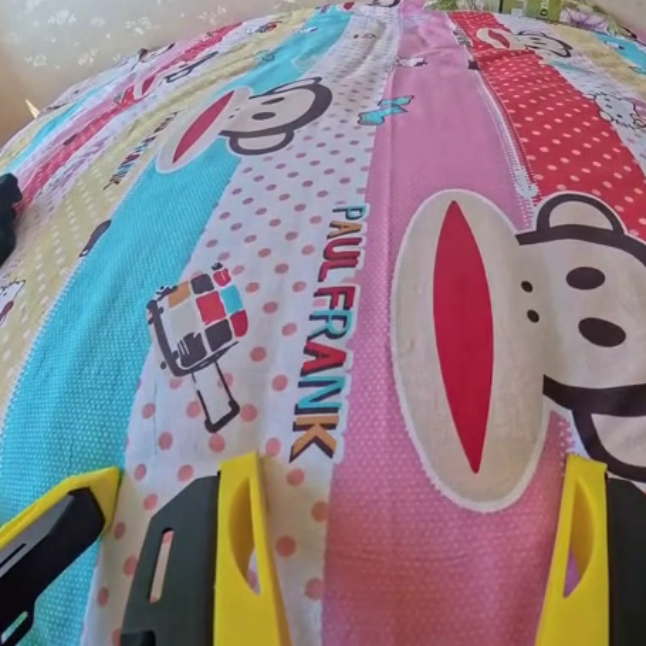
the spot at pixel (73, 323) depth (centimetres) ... 28.9
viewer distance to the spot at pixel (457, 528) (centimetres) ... 13.6
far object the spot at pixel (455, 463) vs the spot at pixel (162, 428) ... spot at pixel (162, 428)
